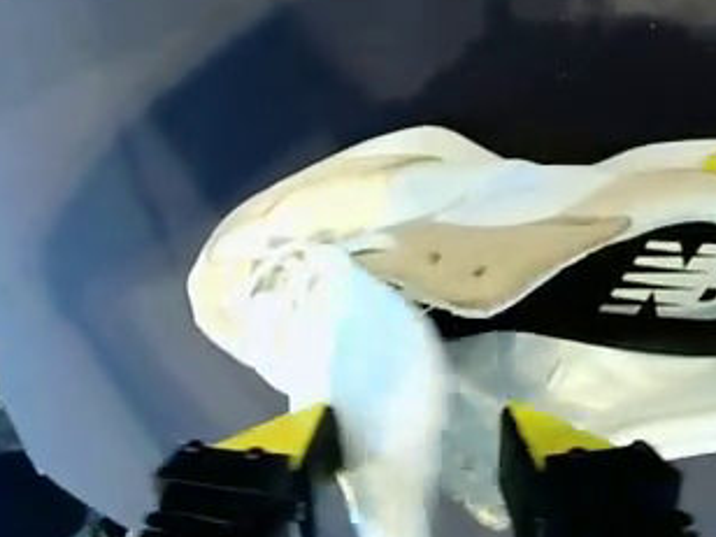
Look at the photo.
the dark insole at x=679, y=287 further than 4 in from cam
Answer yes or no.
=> Yes
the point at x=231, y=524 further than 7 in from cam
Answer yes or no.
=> No
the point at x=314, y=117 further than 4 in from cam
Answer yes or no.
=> Yes
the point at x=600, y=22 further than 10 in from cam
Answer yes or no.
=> No
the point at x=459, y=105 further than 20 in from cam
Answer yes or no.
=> No
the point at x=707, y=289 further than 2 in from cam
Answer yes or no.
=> Yes
